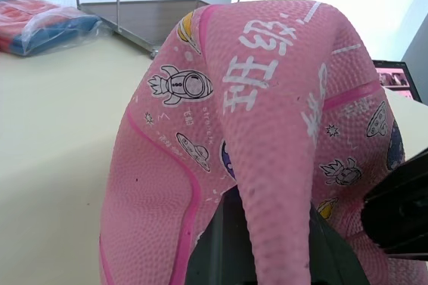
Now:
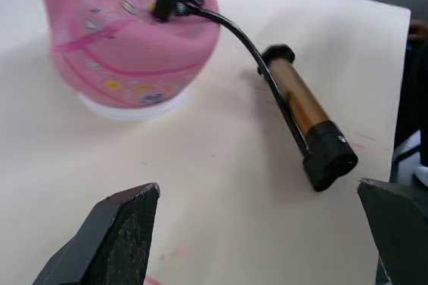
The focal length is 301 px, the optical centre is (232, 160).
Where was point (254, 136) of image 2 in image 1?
out of view
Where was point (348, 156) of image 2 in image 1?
out of view
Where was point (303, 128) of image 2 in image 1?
out of view
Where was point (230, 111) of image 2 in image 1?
out of view
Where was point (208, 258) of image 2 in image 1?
out of view
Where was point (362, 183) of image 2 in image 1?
on the gripper
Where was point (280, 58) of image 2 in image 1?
out of view
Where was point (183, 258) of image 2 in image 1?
out of view
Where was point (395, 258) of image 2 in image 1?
on the gripper
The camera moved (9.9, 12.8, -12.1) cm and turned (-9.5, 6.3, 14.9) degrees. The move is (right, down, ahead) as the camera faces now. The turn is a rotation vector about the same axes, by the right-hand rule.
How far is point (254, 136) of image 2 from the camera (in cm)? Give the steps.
In image 1: out of view, so can't triangulate
Depth ≈ 27.5 cm
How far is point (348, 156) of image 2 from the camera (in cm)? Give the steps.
In image 1: out of view, so can't triangulate
Depth ≈ 22.1 cm
